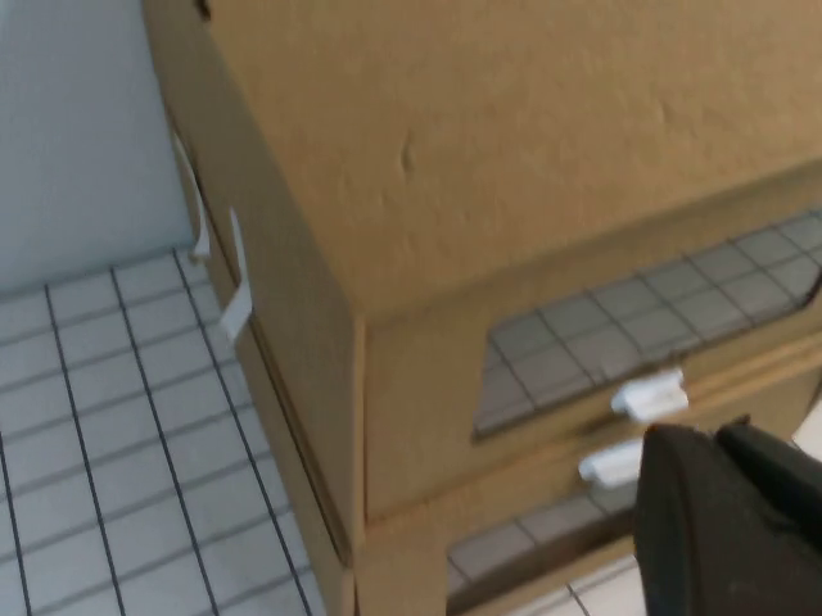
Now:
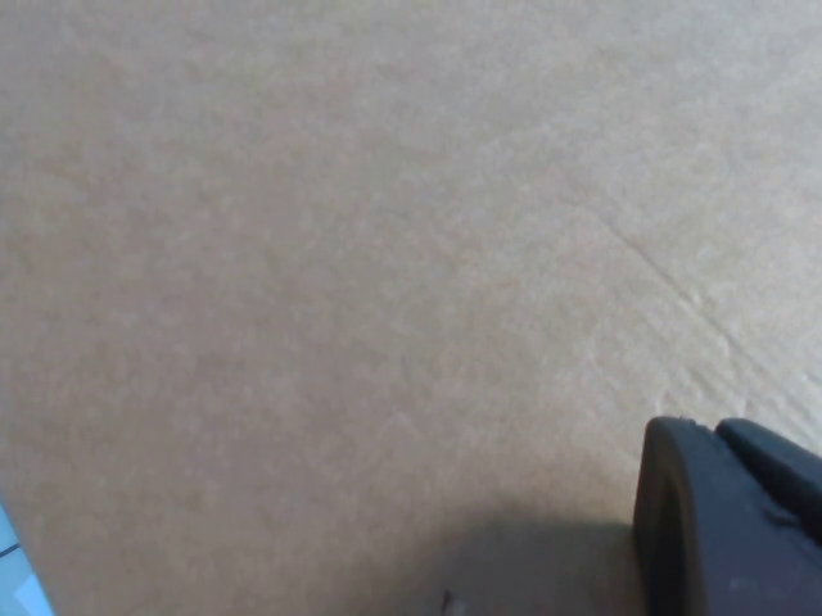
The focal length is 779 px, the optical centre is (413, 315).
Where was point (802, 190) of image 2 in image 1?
out of view
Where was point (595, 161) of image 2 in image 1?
out of view
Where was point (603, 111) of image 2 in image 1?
out of view
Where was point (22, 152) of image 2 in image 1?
out of view
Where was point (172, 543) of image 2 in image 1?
[308, 57]
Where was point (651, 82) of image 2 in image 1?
out of view
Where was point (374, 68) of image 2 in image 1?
out of view
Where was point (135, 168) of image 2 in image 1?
out of view
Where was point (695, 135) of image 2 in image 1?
out of view
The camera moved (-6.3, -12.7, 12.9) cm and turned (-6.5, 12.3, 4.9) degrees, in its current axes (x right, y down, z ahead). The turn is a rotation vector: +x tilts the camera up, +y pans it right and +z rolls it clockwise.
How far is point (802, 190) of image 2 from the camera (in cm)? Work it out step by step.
Match in image 1: out of view, so can't triangulate
Depth ≈ 13.1 cm
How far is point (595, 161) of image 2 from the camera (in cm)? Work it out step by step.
Match in image 1: out of view, so can't triangulate
Depth ≈ 12.9 cm
